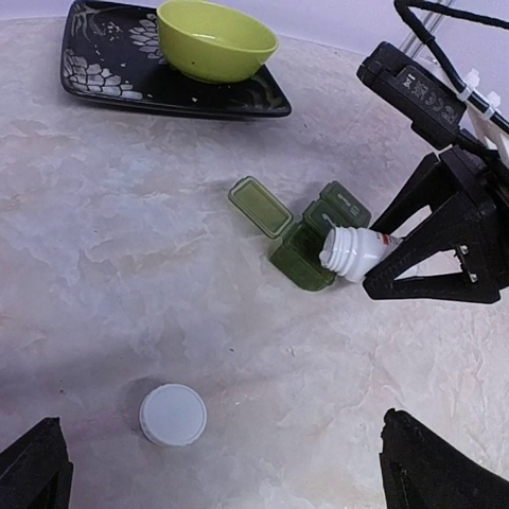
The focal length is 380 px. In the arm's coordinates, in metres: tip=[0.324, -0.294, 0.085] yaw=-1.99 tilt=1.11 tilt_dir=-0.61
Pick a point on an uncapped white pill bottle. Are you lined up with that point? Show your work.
Uncapped white pill bottle: at (354, 252)
Going straight down, the gripper lands at: (165, 458)
Error right in the image ≈ 0.091 m
Error up in the image ≈ 0.104 m
Image right, in the arm's axes = (cos(yaw), sin(yaw)) = (cos(-1.99), sin(-1.99)) = (-0.407, -0.913)
Image up, in the arm's axes = (-sin(yaw), cos(yaw)) = (0.913, -0.407)
Move = error right · image right + error up · image up = 0.091 · (-0.407, -0.913) + 0.104 · (0.913, -0.407) = (0.058, -0.125) m
Target = tip + move = (0.324, -0.294) + (0.058, -0.125) = (0.382, -0.419) m
Length of the move = √(0.058² + (-0.125)²) = 0.138 m
Lined up (within 0.02 m)? 0.138 ≥ 0.02, so no
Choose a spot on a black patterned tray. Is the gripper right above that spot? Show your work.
Black patterned tray: at (107, 64)
Going straight down, the gripper lands at: (165, 458)
Error right in the image ≈ -0.078 m
Error up in the image ≈ 0.288 m
Image right, in the arm's axes = (cos(yaw), sin(yaw)) = (cos(-1.99), sin(-1.99)) = (-0.407, -0.913)
Image up, in the arm's axes = (-sin(yaw), cos(yaw)) = (0.913, -0.407)
Move = error right · image right + error up · image up = -0.078 · (-0.407, -0.913) + 0.288 · (0.913, -0.407) = (0.295, -0.046) m
Target = tip + move = (0.324, -0.294) + (0.295, -0.046) = (0.619, -0.340) m
Length of the move = √(0.295² + (-0.046)²) = 0.299 m
Lined up (within 0.02 m)? 0.299 ≥ 0.02, so no
